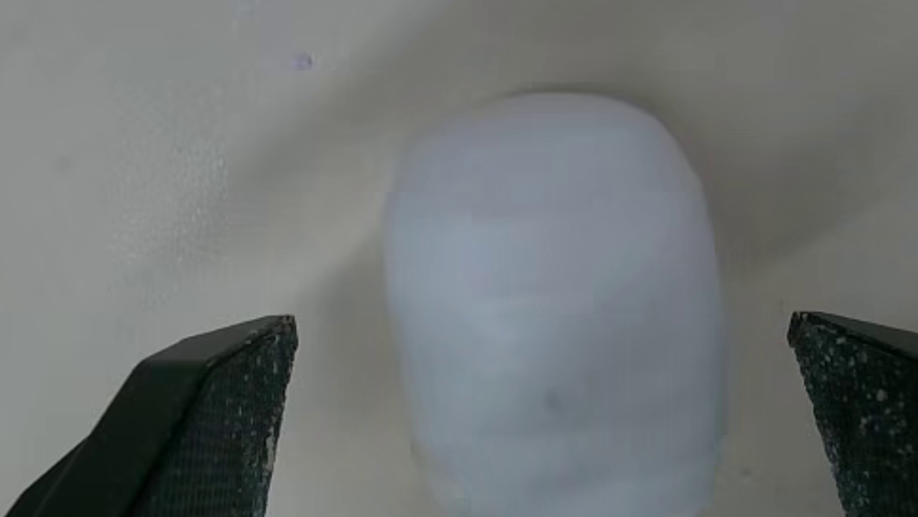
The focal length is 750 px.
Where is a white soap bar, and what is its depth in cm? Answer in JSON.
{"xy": [555, 310], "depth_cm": 8.0}
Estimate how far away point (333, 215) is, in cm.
11.1
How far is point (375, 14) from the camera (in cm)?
10.4
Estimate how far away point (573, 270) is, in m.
0.08
